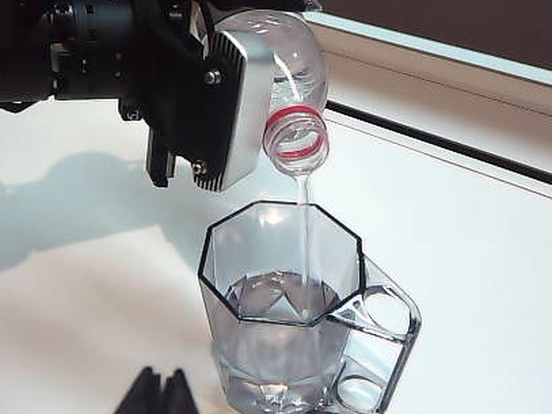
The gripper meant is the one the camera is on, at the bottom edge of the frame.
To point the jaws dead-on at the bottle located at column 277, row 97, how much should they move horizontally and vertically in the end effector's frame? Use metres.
You'd move 0.030m right and 0.044m down.
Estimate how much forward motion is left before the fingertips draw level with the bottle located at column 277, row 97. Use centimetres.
Approximately 19.4cm.
